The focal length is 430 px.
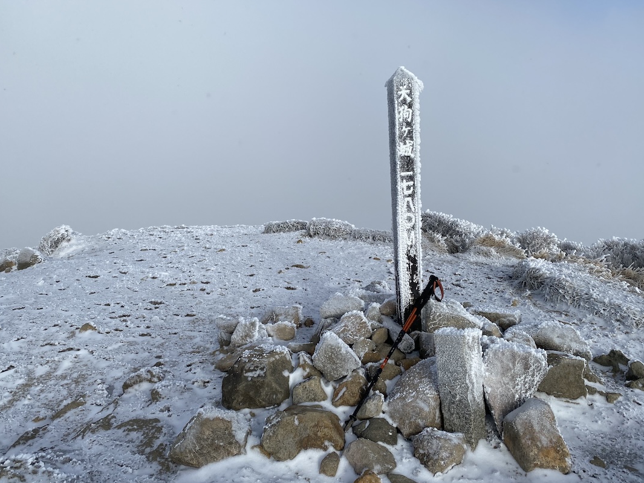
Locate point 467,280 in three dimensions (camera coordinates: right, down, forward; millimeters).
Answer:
(2753, 752, 8168)

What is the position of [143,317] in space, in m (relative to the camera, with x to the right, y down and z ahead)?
(-2.74, 1.16, 6.54)

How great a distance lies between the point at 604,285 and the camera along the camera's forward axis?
25.0 ft

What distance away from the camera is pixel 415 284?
5020mm

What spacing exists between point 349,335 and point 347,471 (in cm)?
148

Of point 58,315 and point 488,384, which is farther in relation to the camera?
point 58,315

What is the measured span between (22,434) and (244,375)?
85.1 inches

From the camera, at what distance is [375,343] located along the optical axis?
4.70m

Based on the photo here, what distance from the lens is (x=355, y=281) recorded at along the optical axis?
26.1 ft

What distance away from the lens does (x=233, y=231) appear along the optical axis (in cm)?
1284

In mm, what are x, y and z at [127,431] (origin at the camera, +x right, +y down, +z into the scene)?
(-1776, 1740, 3882)

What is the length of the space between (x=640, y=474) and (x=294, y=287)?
17.4 feet

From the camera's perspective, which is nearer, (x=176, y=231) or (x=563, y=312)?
(x=563, y=312)

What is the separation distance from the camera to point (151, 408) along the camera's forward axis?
4.21 meters

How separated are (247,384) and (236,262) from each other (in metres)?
5.39

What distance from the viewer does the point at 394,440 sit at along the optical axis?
363 cm

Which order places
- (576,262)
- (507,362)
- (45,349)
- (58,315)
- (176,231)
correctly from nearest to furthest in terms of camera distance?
(507,362), (45,349), (58,315), (576,262), (176,231)

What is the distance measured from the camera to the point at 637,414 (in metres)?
4.12

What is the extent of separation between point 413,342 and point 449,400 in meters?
0.93

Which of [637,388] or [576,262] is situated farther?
[576,262]

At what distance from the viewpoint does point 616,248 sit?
37.2 feet

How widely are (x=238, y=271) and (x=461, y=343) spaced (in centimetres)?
567

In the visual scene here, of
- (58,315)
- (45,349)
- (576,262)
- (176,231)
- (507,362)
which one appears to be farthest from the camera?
(176,231)
